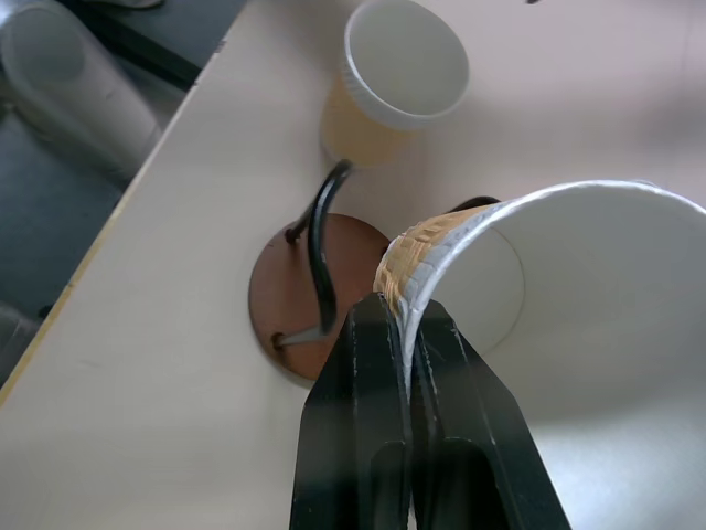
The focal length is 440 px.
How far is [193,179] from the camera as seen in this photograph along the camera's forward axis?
26.9cm

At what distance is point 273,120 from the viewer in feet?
0.97

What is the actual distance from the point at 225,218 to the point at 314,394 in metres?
0.22

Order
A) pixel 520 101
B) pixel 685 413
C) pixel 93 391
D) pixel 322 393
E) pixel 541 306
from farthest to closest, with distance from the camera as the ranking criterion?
pixel 520 101
pixel 93 391
pixel 541 306
pixel 685 413
pixel 322 393

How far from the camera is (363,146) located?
0.913ft

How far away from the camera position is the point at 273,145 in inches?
11.51

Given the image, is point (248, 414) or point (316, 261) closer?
point (316, 261)

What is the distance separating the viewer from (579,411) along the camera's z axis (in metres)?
0.12

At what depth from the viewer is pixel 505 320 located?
15.2cm

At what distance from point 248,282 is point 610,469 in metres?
0.20

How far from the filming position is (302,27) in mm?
322

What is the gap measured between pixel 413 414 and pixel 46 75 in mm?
385

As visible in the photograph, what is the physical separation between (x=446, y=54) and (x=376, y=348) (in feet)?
0.77

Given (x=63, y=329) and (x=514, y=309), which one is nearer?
(x=514, y=309)

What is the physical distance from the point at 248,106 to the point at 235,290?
127mm

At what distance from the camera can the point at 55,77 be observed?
0.33 metres

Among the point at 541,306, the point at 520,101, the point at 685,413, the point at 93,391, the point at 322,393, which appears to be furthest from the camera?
the point at 520,101

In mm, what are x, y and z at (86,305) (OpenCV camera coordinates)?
(-142, 22, 236)

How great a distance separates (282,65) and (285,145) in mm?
63

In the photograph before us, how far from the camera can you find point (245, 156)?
11.18 inches

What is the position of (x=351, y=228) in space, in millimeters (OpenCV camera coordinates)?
(3, -24, 285)

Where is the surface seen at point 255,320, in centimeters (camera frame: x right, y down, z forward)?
(-5.4, 3.2, 25.5)

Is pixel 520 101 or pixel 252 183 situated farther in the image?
pixel 520 101
